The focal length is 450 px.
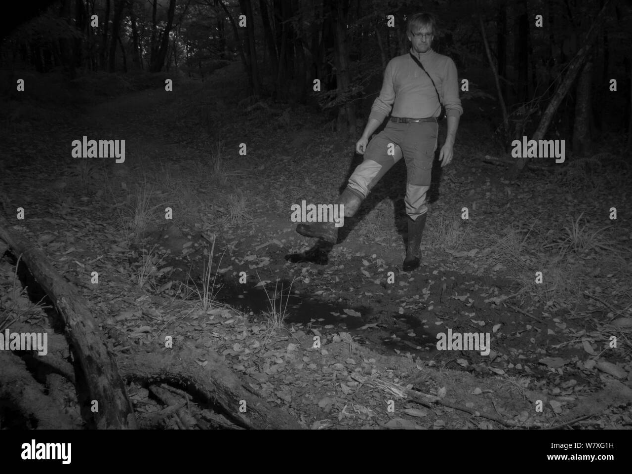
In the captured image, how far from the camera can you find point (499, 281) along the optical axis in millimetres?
5228

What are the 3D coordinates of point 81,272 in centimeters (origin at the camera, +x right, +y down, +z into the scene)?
(-268, 40, 520)

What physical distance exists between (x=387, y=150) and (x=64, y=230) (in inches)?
178

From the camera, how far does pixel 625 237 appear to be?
580 cm

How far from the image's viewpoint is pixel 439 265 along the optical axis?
5.76 meters

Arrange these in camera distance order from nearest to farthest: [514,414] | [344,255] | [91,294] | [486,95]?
1. [514,414]
2. [91,294]
3. [344,255]
4. [486,95]

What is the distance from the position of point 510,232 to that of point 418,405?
11.5ft

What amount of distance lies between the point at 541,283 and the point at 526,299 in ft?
1.17

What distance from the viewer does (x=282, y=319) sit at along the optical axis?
445cm

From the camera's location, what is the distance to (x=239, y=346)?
4084 millimetres

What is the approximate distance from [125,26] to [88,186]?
33.8m

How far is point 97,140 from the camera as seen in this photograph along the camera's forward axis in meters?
10.9

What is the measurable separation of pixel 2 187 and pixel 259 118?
737 cm

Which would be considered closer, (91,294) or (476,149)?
(91,294)

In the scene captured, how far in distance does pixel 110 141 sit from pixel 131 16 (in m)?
24.3

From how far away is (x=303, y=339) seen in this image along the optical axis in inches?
168

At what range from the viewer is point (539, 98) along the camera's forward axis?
8151 millimetres

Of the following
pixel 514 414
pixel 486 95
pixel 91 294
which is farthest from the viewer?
pixel 486 95

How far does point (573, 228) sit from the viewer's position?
576cm

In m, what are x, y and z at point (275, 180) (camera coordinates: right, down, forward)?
(-0.83, -1.14, 9.25)

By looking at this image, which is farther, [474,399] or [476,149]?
[476,149]

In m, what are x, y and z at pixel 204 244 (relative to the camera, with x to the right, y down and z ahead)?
(-1.63, 0.10, 6.65)
